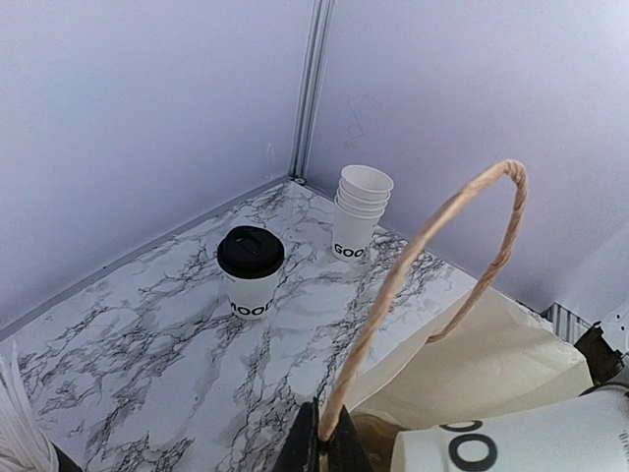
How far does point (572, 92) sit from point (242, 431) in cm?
73.8

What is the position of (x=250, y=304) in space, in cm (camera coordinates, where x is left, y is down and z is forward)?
(9.8, 8.6, 45.0)

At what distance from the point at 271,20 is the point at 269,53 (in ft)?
0.238

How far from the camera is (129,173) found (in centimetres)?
48.5

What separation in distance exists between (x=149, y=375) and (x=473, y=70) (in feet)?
2.415

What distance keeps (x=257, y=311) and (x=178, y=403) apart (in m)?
0.174

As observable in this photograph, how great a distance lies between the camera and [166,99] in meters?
0.475

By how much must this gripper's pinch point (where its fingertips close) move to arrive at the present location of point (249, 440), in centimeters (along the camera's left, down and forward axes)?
(8.5, 18.0, 24.6)

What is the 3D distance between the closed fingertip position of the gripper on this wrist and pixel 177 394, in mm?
356

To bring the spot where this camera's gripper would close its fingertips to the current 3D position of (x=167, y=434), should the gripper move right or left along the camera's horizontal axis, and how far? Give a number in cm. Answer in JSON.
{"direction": "left", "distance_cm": 18.3}

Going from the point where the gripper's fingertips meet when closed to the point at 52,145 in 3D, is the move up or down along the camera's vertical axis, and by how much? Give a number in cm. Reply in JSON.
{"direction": "up", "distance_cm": 19.0}

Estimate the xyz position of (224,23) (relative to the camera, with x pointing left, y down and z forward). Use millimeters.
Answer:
(168, -384, 478)

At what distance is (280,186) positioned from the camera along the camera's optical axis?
0.794 m

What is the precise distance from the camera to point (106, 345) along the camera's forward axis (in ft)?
1.284

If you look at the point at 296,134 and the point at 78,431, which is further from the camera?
the point at 296,134

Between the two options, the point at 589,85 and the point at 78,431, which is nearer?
the point at 78,431

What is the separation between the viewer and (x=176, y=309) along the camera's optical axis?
0.469 metres

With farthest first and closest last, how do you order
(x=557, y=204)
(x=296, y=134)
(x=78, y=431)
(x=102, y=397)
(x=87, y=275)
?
1. (x=296, y=134)
2. (x=557, y=204)
3. (x=87, y=275)
4. (x=102, y=397)
5. (x=78, y=431)

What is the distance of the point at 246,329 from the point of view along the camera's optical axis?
1.522 ft

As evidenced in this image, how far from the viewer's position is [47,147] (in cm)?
34.2

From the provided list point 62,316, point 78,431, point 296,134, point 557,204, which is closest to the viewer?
point 78,431

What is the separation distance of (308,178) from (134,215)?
48.3 centimetres

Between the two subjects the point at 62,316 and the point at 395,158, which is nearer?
the point at 62,316

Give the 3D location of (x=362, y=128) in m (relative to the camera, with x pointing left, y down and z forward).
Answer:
(-0.095, -0.263, 0.730)

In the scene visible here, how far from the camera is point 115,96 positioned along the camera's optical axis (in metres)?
0.397

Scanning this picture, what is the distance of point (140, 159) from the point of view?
0.491 m

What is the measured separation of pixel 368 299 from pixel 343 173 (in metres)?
0.213
